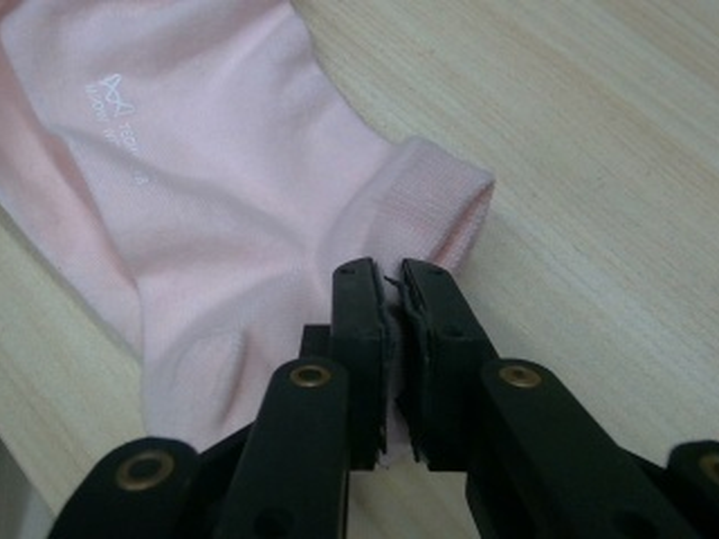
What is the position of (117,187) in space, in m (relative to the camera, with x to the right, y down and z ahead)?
(-0.062, -0.021, 0.122)

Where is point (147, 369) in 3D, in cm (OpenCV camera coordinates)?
(-4.8, 2.3, 10.9)

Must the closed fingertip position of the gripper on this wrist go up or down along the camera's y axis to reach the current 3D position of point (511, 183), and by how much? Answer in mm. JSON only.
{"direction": "up", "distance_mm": 31}

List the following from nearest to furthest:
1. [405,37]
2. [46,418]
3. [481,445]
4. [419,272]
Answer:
[481,445] → [419,272] → [46,418] → [405,37]

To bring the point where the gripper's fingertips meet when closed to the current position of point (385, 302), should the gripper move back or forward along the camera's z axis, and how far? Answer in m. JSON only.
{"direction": "back", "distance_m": 0.022}

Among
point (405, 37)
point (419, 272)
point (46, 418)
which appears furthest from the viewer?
point (405, 37)

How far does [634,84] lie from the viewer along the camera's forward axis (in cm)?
14.6

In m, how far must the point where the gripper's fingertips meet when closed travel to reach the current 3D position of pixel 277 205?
0.036

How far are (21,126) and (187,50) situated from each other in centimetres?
5.4

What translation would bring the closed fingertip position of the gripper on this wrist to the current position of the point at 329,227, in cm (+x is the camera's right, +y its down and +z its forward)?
(-1.3, -1.6, 0.5)

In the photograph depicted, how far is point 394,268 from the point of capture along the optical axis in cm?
9.9

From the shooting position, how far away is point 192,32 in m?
0.137

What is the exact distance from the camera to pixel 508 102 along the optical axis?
0.144m

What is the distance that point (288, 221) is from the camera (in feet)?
0.395

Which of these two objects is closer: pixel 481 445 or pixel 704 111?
pixel 481 445

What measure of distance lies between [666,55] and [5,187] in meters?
0.194

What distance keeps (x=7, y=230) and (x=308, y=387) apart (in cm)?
12.3

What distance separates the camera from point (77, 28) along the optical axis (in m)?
0.139

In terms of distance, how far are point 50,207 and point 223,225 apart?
53 mm

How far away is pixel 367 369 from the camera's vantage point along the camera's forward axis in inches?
2.95

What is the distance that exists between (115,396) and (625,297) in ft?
0.452

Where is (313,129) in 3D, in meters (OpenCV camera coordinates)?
(-0.013, -0.038, 0.133)

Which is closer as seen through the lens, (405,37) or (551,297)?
(551,297)

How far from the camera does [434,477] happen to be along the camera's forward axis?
120 millimetres

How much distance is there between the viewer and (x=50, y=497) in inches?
4.79

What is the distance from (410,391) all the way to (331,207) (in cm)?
5.5

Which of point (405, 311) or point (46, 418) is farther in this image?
point (46, 418)
